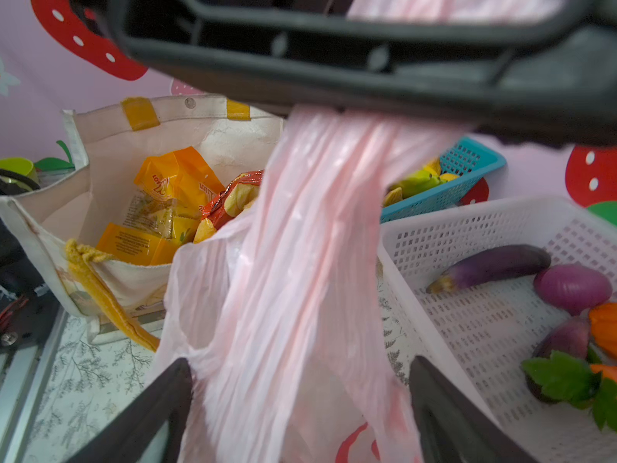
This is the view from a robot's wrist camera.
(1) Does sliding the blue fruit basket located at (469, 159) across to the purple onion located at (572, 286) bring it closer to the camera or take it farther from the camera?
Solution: closer
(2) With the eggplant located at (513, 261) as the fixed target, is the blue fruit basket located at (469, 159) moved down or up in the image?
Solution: down
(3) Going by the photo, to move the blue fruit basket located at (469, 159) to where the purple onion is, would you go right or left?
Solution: right
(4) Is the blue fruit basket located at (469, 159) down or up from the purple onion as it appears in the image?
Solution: up
